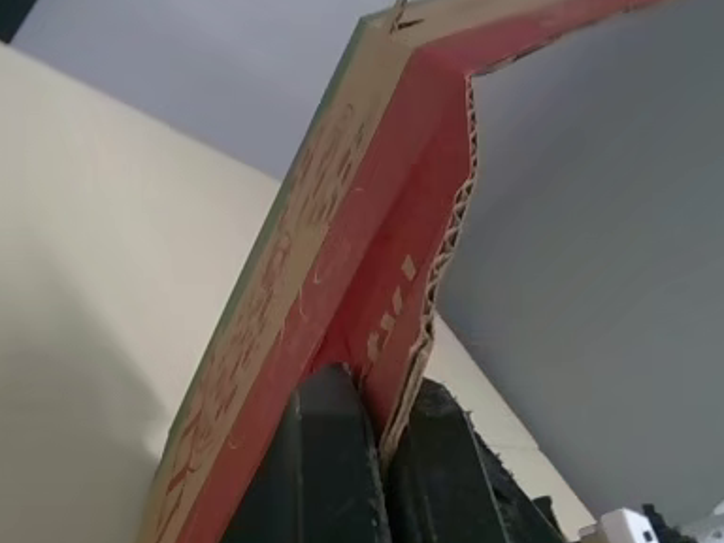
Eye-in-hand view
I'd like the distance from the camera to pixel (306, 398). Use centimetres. 7.6 cm
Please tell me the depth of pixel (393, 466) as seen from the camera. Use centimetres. 7.2 cm
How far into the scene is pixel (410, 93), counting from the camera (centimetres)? 11.0 cm
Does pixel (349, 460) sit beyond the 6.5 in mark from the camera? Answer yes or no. no
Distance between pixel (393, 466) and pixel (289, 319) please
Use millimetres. 57 mm
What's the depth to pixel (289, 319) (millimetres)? 126 mm
